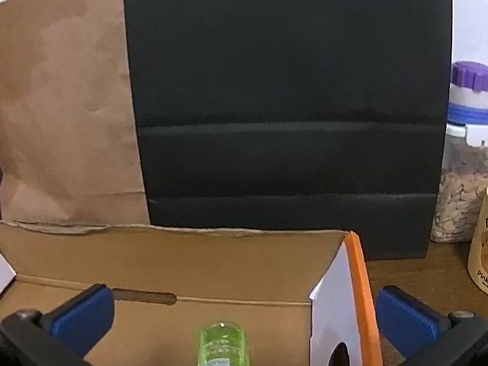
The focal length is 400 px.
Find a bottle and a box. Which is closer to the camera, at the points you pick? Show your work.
Bottle: at (222, 343), depth ≈ 23.8 cm
Box: at (298, 292), depth ≈ 30.1 cm
Comparison: 23.8 < 30.1
Answer: bottle
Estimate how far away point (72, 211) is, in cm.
39.4
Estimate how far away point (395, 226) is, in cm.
33.9
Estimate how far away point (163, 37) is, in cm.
28.7
